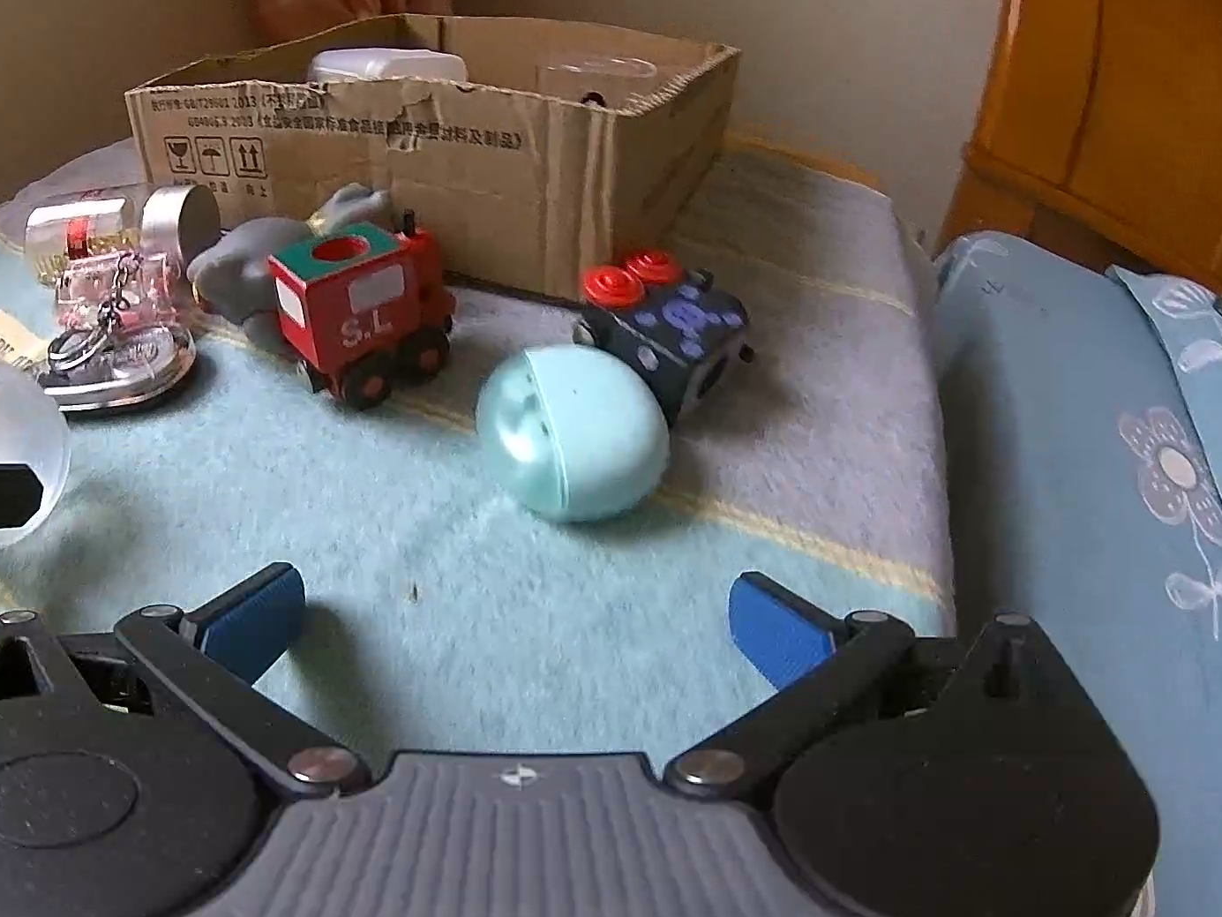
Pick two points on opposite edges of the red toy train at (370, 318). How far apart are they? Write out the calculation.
Actual size ≈ 5.2 cm
Endpoints: (341, 229), (392, 386)
Size in pixels = √((392 - 341)² + (386 - 229)²) = 165 px
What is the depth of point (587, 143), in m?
0.20
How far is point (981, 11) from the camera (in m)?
0.57
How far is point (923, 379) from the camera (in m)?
0.22
